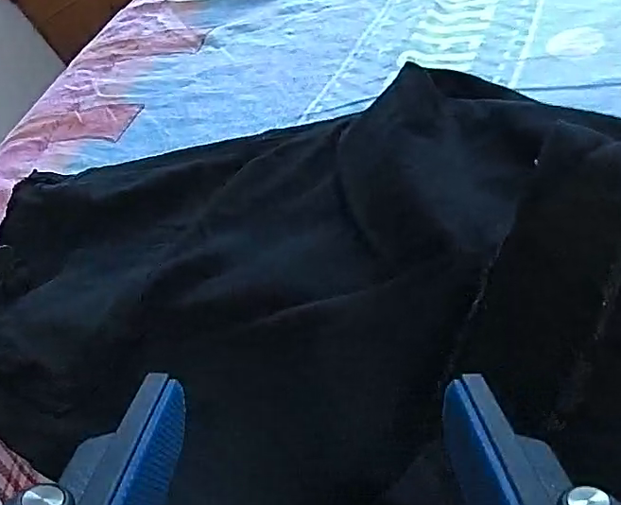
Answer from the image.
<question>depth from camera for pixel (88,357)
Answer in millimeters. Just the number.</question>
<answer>262</answer>
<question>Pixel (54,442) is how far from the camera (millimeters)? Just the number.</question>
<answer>240</answer>
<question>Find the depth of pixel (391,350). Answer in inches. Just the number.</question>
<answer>7.4</answer>
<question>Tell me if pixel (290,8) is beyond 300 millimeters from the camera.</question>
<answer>yes</answer>
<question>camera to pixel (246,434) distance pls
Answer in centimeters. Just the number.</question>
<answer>19.8</answer>
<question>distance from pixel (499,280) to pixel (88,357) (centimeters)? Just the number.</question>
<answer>19.5</answer>
